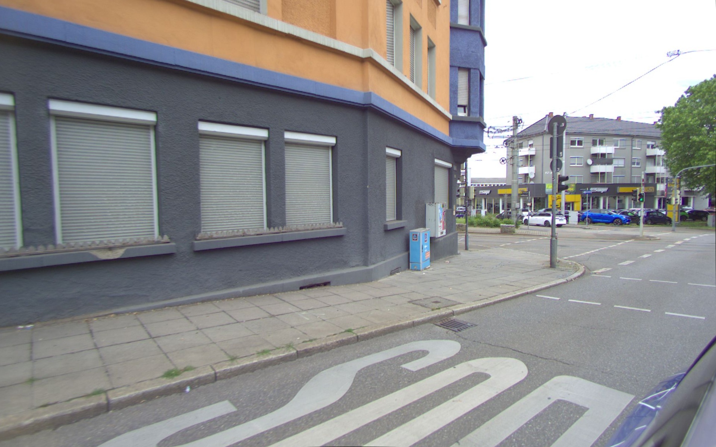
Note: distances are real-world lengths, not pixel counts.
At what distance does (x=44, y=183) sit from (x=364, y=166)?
5238 mm

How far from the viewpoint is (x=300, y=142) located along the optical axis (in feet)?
22.6

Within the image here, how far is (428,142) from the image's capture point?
11.5m

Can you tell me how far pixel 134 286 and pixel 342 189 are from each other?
396 cm

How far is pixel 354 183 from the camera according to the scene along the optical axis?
7.69m

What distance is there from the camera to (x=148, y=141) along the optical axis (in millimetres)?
5371

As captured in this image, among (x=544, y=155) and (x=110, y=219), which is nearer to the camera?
(x=110, y=219)

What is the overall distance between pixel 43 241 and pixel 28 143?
1128mm

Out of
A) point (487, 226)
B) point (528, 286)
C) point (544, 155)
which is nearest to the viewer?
point (528, 286)

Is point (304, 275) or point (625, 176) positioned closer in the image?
point (304, 275)

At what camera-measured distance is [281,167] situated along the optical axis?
6559mm

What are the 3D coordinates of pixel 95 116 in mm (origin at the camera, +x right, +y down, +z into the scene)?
(-3376, -1301, 4848)

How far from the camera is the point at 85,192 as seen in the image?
4.89 m

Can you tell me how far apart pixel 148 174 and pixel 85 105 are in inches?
43.6

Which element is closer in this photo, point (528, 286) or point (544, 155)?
point (528, 286)

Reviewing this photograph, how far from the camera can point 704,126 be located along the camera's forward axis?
37.8m

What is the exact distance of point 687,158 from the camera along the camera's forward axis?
131 feet

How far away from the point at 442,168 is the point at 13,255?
39.1ft

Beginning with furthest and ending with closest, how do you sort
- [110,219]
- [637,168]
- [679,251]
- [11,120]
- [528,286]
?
[637,168]
[679,251]
[528,286]
[110,219]
[11,120]

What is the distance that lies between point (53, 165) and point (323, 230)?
13.5 feet

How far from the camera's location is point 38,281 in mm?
4453

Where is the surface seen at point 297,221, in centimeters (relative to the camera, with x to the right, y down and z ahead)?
(-106, 4, 706)

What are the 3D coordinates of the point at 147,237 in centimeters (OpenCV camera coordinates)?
(-300, 25, 540)
